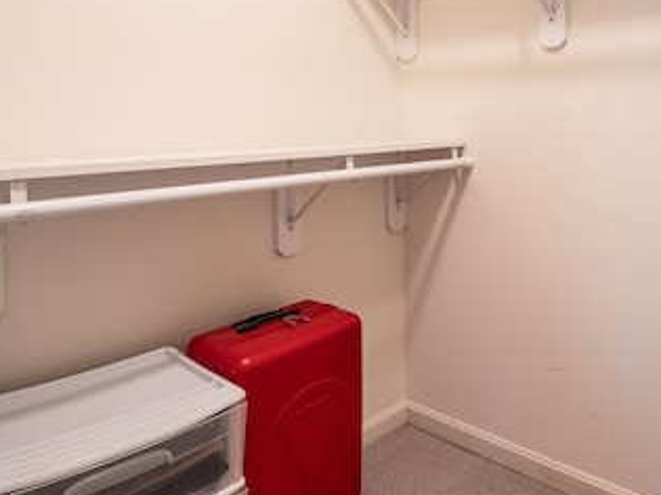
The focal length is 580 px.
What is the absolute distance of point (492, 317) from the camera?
77.6 inches

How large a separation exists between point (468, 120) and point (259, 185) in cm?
91

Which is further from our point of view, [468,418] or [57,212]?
[468,418]

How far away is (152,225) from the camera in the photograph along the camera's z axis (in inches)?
63.2

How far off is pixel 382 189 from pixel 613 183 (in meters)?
0.85

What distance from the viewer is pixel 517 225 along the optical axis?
6.05 ft

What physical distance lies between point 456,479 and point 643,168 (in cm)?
119

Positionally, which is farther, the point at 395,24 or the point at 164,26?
the point at 395,24

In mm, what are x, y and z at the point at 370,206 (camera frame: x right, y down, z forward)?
(157, -152, 2110)

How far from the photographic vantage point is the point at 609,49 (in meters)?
1.52

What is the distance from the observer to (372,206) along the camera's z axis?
2.12 m

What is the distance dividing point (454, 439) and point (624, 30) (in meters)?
1.53

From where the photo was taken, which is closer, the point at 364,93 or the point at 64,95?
the point at 64,95

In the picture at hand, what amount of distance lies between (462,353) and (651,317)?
28.4 inches

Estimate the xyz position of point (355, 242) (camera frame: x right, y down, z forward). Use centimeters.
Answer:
(10, -2, 209)

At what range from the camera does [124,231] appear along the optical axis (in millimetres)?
1561

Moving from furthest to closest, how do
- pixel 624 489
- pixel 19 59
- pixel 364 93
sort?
pixel 364 93
pixel 624 489
pixel 19 59

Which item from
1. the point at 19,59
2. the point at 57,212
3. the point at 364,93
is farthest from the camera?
the point at 364,93

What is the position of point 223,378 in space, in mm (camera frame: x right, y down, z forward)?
(-226, 293, 1435)

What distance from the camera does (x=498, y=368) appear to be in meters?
1.98

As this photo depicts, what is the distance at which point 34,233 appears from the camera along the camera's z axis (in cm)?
144

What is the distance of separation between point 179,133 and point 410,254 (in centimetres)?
98

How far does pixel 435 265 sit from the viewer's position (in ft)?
7.03
